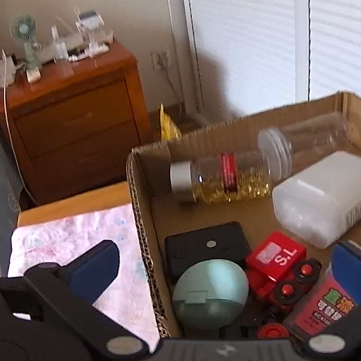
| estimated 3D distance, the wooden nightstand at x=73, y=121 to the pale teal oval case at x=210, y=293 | 92.6cm. |
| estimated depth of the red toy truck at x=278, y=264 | 22.6cm. |
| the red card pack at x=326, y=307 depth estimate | 20.7cm. |
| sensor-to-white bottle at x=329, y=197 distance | 24.2cm. |
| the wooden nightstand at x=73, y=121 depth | 103.3cm. |
